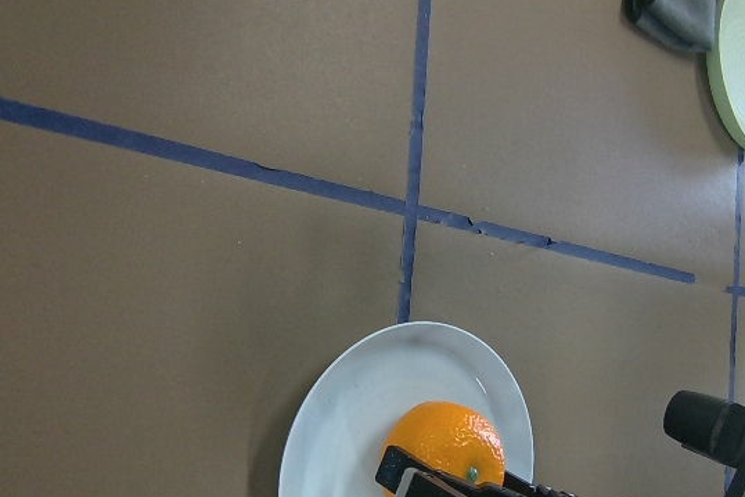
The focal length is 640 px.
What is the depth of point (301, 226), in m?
0.373
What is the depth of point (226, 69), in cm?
34.8
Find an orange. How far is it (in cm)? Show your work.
Pixel: (445, 434)
Opposite edges: (397, 422), (504, 455)
Size in pixels = sqrt((504 - 397)^2 + (455 - 422)^2) = 112 px
Real size ≈ 6.7 cm
Depth = focal length * real size / size in pixels = 640 * 6.7 / 112 = 38.3 cm
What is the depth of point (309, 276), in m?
0.375
